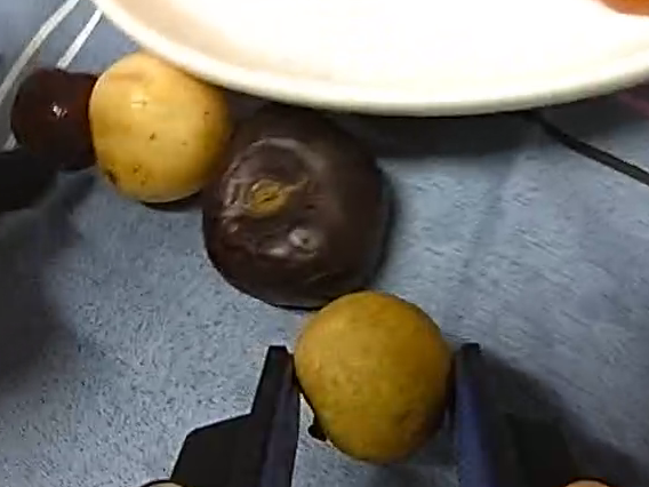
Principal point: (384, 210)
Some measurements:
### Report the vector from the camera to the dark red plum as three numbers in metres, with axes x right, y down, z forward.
(-0.092, -0.021, 0.183)

